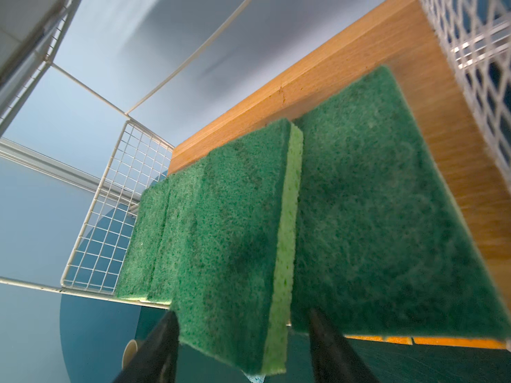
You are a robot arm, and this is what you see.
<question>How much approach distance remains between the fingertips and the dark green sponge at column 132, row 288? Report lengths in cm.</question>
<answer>Roughly 9.8 centimeters</answer>
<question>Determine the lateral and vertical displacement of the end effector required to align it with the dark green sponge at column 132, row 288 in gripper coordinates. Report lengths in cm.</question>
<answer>Left 10.2 centimeters / down 8.6 centimeters</answer>
